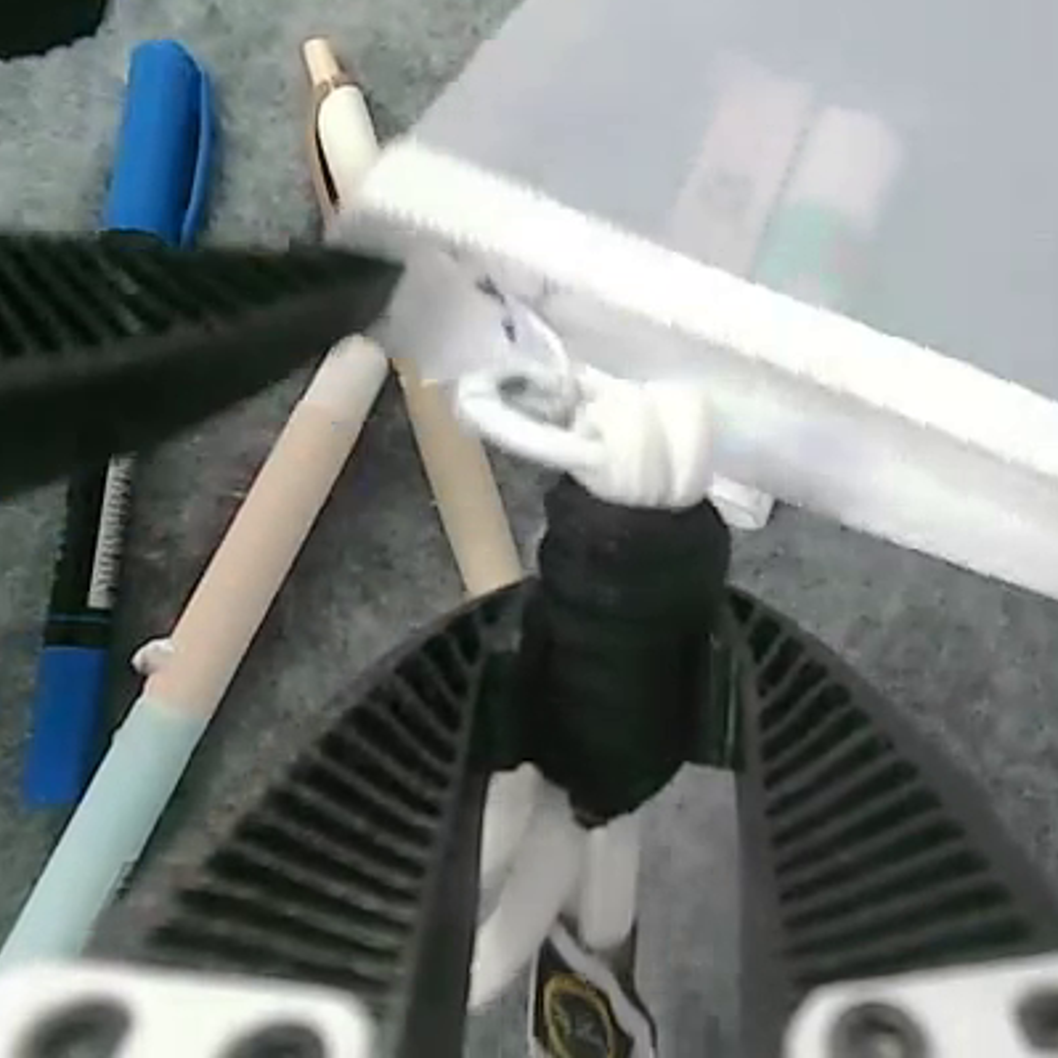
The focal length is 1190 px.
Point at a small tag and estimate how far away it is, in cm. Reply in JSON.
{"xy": [584, 1006], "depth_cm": 13.6}
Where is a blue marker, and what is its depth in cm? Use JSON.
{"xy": [168, 136], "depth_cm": 22.9}
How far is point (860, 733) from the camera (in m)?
0.10
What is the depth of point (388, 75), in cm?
24.6
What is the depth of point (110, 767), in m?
0.20
